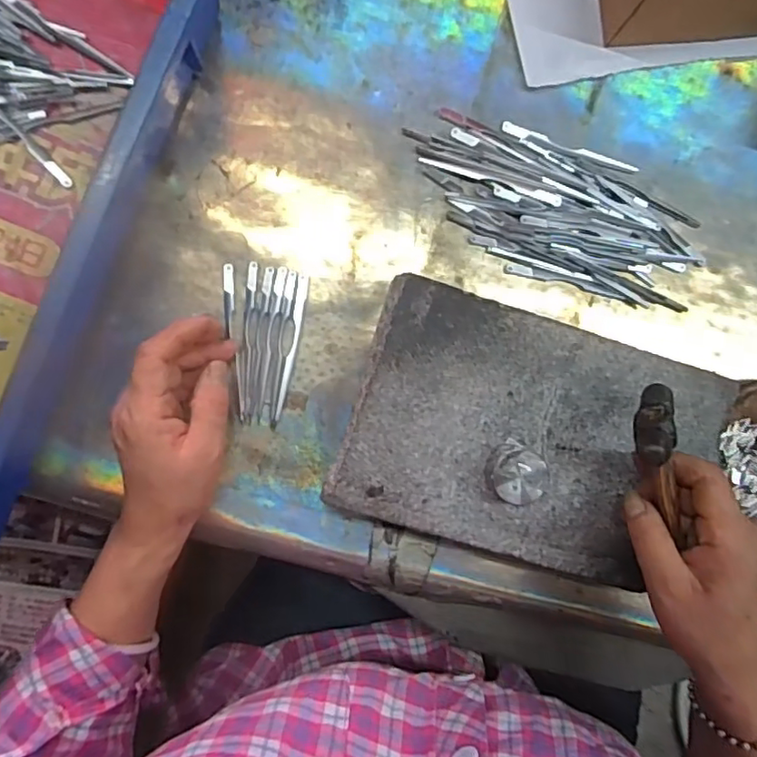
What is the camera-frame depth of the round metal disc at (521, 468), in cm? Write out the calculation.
Edges: (490, 457), (544, 493)
True size parallel to the image plane ≈ 4.0 cm
Apparent size = √((544 − 490)² + (493 − 457)²) = 65 px
Focal length ≈ 610 px
Distance = focal length × true size ÷ apparent size = 610 × 4.0 ÷ 65 = 37.5 cm
